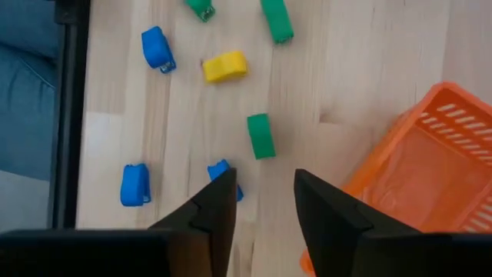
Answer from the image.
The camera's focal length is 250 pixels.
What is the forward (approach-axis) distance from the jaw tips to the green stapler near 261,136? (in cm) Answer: 9.6cm
